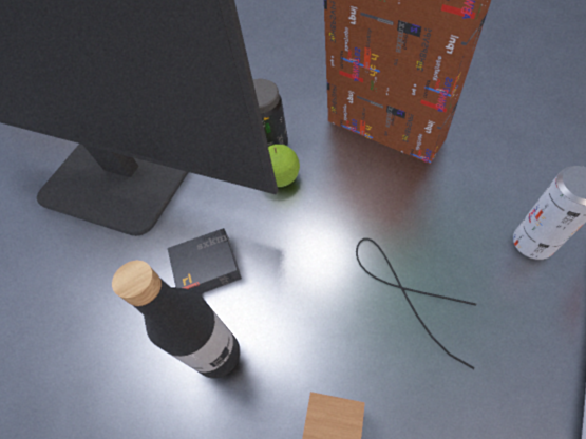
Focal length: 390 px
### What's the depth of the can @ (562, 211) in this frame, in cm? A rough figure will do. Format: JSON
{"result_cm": 42}

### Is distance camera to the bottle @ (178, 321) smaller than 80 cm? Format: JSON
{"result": true}

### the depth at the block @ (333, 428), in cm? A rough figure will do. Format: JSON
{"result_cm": 38}

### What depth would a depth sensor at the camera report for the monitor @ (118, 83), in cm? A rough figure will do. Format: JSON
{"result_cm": 42}

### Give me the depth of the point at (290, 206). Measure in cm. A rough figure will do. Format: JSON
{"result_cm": 59}

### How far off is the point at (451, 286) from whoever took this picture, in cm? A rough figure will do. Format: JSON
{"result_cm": 50}

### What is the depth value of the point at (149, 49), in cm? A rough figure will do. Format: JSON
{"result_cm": 36}

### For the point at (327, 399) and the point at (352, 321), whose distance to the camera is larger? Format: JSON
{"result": "point at (352, 321)"}

